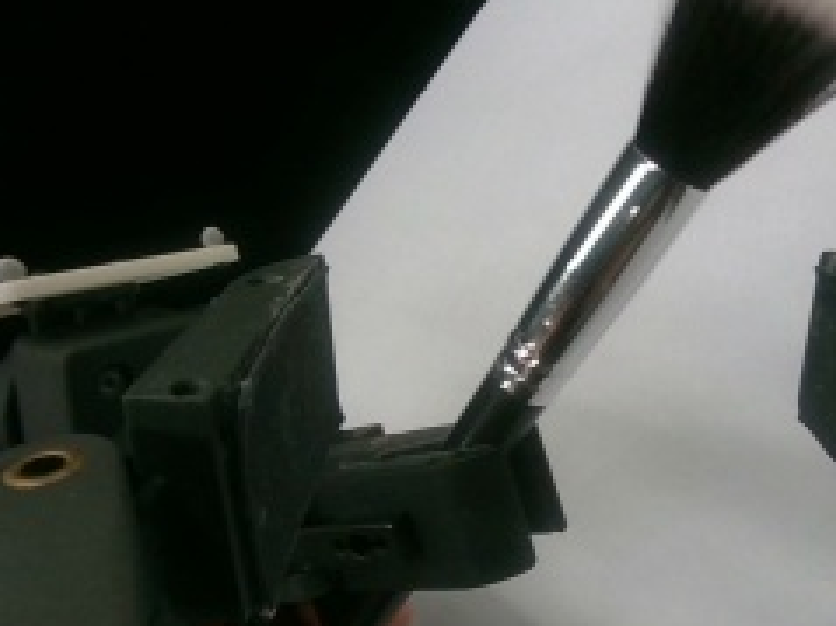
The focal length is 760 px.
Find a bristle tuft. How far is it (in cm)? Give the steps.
Location: (771, 29)
Endpoints: (667, 31), (814, 105)
Span in the image = sqrt((814 - 667)^2 + (105 - 31)^2) = 165 px
Physical span: about 2.2 cm
Distance = focal length * physical span / span in the image = 760 * 2.2 / 165 = 10.1 cm
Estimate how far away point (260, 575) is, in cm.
7.5
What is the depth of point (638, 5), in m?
0.409
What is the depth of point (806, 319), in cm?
22.5
